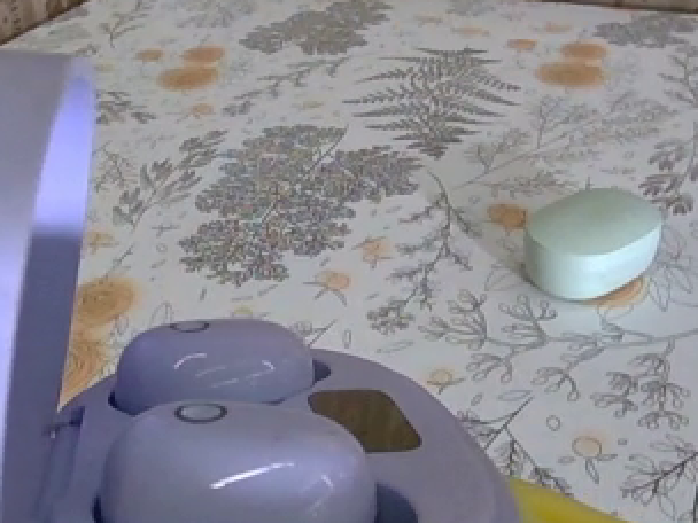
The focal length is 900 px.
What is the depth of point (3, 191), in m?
0.052
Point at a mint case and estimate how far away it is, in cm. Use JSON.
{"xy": [591, 244], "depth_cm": 34.2}
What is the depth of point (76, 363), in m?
0.339
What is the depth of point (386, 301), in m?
0.360
